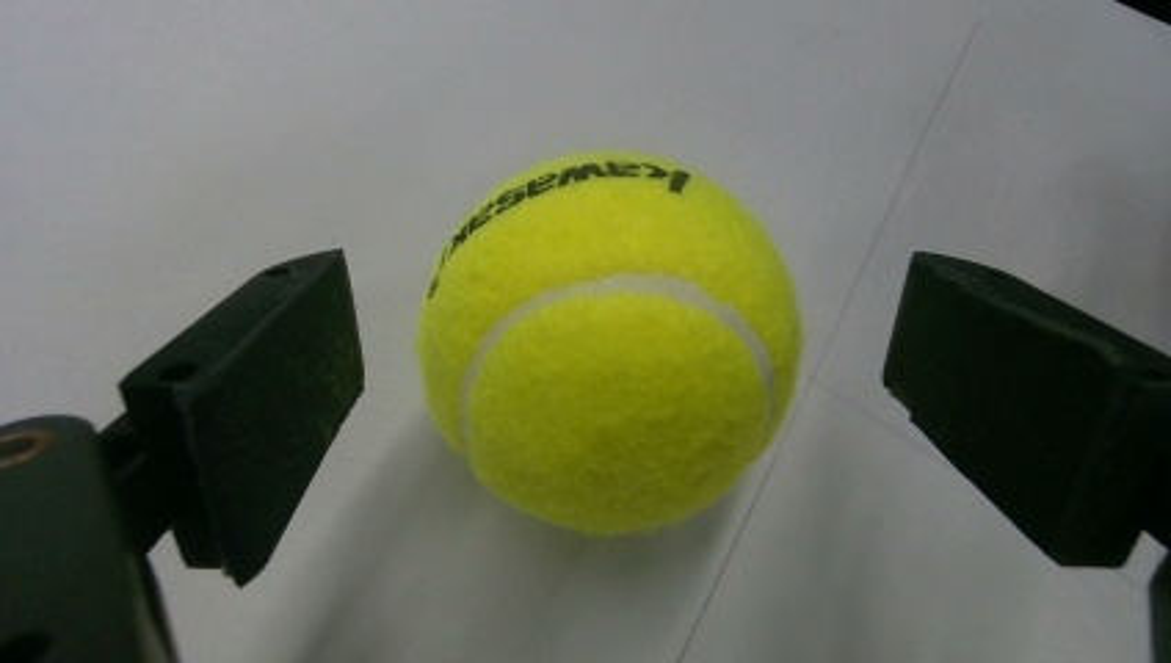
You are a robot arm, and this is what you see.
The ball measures 6 centimetres across.
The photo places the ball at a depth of 8 centimetres.
